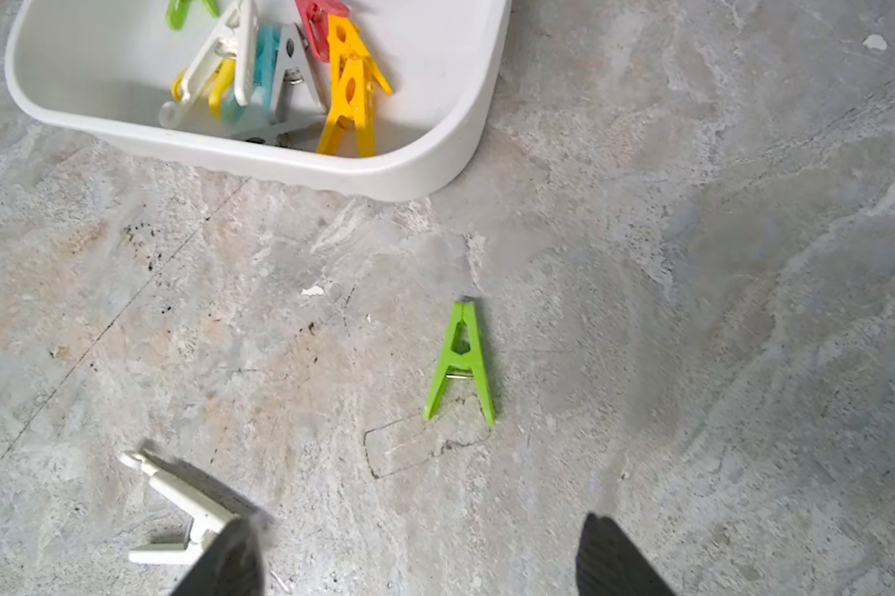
**Question:** Calling sorted(objects, key=lambda o: o.y) on pixel coordinates with y pointing down, which is last, the white clothespin at (x=176, y=494) or the green clothespin at (x=462, y=361)?
(a) the green clothespin
(b) the white clothespin
**Answer:** b

**Question:** Within the frame, could more equal-width items be lined up side by side to the left of the white clothespin at (x=176, y=494) than to its right?
(a) no
(b) yes
**Answer:** a

**Question:** Which side edge, left or right, could the white clothespin at (x=176, y=494) reach with the shorter sideways trip?
(a) right
(b) left
**Answer:** b

